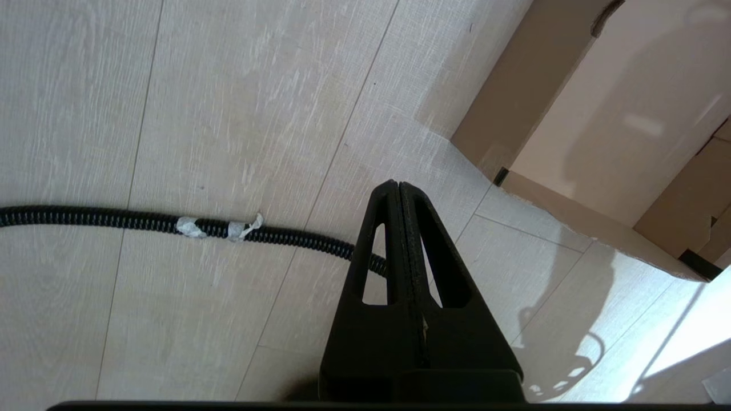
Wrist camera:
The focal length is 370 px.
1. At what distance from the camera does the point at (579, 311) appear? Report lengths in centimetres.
60.4 cm
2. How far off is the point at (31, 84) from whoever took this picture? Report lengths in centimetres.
36.7 cm
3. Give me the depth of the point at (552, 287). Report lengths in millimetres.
571 mm
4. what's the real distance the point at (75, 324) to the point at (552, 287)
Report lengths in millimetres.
689 mm
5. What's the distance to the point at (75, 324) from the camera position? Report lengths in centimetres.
50.6 cm
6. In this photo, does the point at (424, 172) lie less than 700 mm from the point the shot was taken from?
Yes
